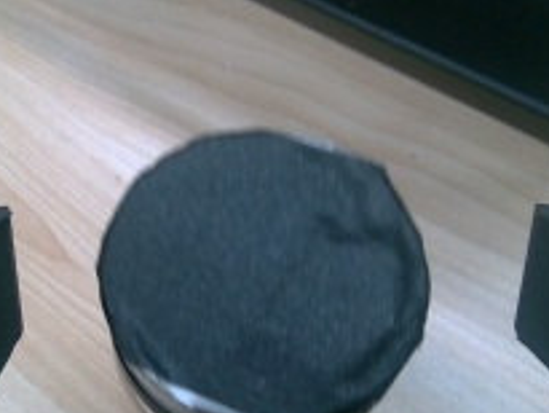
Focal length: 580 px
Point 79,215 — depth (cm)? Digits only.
20.8
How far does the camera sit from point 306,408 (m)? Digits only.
0.083
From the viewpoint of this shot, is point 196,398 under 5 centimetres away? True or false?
false
